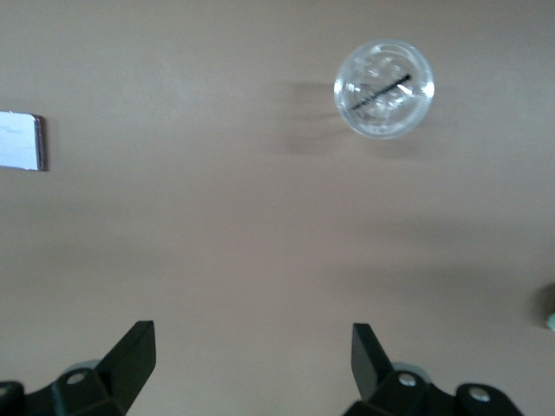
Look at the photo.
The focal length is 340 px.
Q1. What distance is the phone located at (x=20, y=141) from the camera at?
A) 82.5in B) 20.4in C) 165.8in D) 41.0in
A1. B) 20.4in

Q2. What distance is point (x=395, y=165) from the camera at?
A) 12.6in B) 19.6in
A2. B) 19.6in

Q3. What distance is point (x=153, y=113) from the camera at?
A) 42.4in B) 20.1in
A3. B) 20.1in

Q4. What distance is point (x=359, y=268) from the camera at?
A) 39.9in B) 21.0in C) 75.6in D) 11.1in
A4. B) 21.0in

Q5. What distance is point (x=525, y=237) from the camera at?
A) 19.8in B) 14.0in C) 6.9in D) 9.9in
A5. A) 19.8in

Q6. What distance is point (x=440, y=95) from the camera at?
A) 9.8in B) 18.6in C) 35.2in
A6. B) 18.6in

